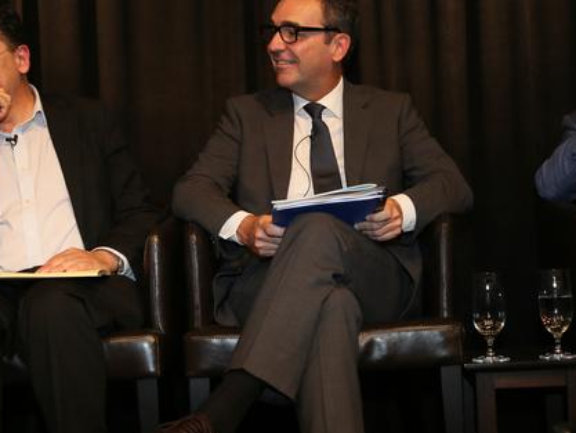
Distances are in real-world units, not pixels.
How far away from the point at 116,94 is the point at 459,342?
5.36 feet

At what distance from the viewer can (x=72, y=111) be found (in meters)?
3.49

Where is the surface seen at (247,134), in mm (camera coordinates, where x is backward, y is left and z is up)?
(-3423, 123, 252)

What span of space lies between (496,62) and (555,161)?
0.74m

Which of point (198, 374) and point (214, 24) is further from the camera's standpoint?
point (214, 24)

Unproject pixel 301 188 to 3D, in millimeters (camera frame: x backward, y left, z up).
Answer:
(-3377, -42, 84)

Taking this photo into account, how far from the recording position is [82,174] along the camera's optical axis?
11.2 feet

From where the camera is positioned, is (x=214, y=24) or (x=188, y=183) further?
(x=214, y=24)

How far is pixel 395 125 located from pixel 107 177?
912 mm

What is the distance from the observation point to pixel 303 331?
8.77 feet

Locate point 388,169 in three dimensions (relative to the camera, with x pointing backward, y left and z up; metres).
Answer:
(-3.35, -0.31, 0.14)

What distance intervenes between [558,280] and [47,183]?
1.56 meters

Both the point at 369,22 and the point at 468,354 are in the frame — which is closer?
the point at 468,354

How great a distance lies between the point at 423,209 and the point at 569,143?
479 millimetres

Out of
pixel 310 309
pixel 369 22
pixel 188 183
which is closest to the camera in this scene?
pixel 310 309

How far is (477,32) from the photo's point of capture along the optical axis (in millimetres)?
3913

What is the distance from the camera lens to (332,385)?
2.63m

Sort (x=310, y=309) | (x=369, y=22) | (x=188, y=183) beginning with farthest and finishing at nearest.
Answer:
(x=369, y=22), (x=188, y=183), (x=310, y=309)

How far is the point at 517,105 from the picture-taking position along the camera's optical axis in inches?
153

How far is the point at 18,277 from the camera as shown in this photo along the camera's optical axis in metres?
2.90

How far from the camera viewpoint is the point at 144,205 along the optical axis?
3440 millimetres

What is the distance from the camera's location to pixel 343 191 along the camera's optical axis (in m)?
2.79

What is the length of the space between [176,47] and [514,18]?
1202 millimetres
